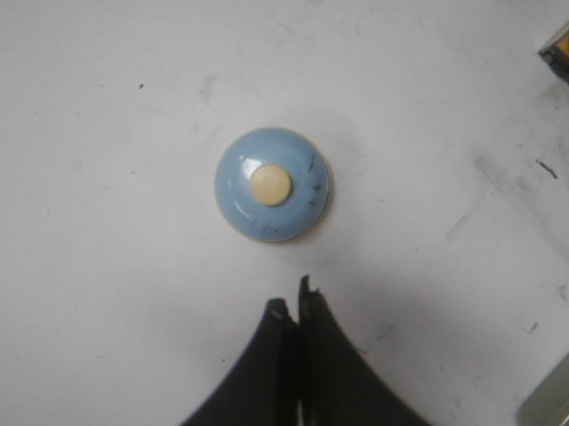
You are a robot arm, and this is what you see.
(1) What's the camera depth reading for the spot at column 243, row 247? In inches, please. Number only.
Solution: 10.5
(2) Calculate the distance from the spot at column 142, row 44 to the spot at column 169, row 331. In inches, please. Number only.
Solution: 6.3
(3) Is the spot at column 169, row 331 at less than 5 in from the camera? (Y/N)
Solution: N
